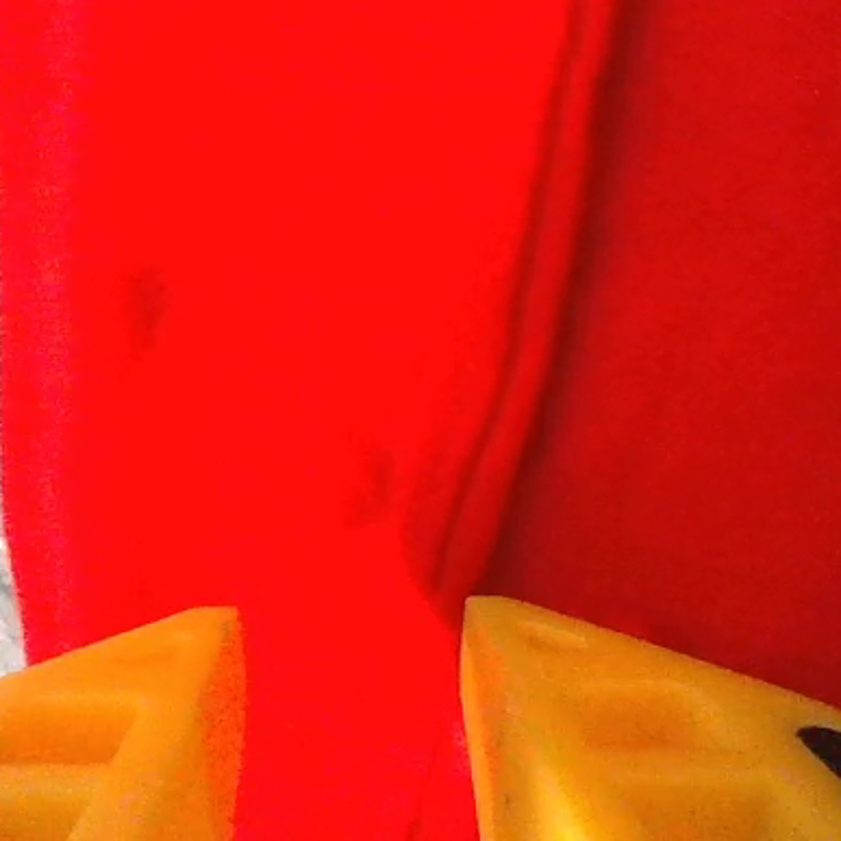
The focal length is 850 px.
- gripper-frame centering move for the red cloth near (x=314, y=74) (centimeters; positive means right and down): -0.4, -5.5
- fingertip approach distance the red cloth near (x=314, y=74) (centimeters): 3.3
